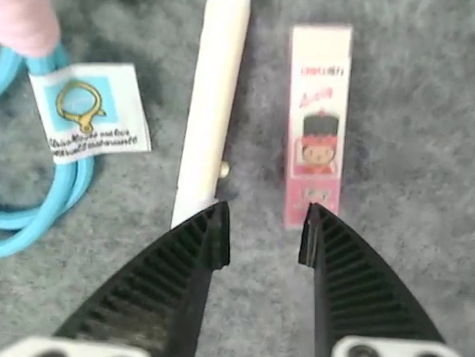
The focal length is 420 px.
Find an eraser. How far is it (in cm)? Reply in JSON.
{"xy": [321, 46], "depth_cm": 10.8}
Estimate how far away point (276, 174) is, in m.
0.136
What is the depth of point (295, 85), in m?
0.112
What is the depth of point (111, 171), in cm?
13.6
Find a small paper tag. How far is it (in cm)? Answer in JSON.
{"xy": [91, 108], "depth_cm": 12.1}
